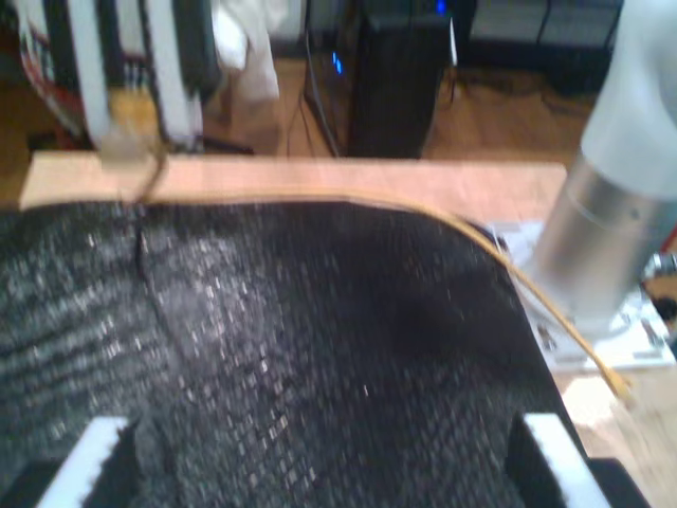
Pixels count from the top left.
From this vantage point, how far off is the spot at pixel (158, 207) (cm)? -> 53.9cm
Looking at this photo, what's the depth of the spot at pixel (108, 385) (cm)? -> 41.9cm
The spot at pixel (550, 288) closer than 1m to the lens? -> yes
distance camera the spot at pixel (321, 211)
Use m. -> 0.560m
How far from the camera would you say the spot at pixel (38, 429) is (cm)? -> 39.4cm
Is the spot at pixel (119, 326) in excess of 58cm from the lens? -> no
